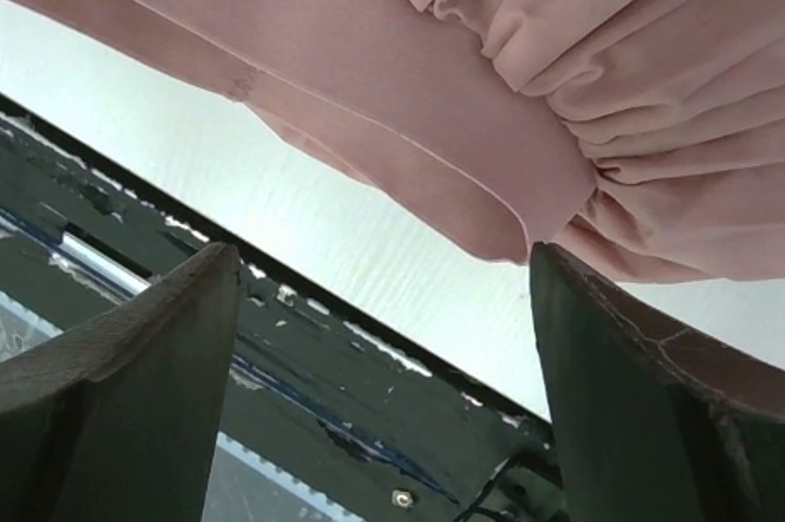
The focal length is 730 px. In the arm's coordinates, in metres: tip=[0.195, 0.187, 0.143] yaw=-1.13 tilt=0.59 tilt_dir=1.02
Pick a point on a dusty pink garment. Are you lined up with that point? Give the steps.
Dusty pink garment: pixel (702, 47)
Where the gripper would land: (460, 152)
Gap right in the picture: about 0.060 m
Gap up in the picture: about 0.028 m
Picture right, in the arm's axes = (cos(yaw), sin(yaw)) = (cos(-1.13), sin(-1.13)) = (0.427, -0.904)
Picture up, in the arm's axes = (-sin(yaw), cos(yaw)) = (0.904, 0.427)
Move = gap right * picture right + gap up * picture up = 0.060 * (0.427, -0.904) + 0.028 * (0.904, 0.427) = (0.051, -0.042) m
Goal = tip + move = (0.195, 0.187) + (0.051, -0.042) = (0.246, 0.145) m
Length of the move = sqrt(0.051^2 + (-0.042)^2) = 0.066 m
Lined up (within 0.02 m)? 0.066 >= 0.02, so no
